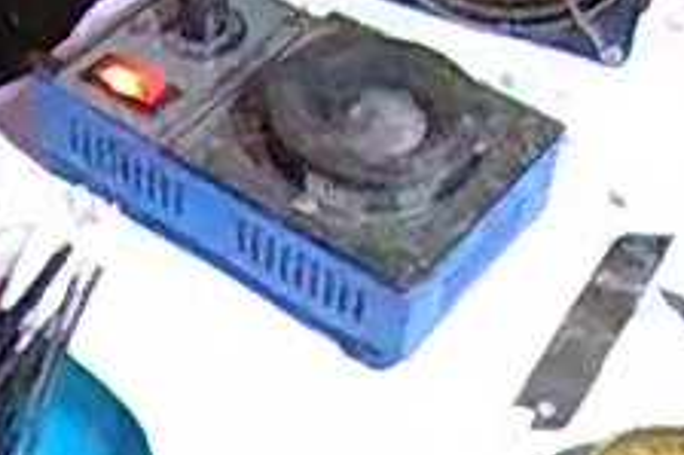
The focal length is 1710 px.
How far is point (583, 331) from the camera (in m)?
0.55
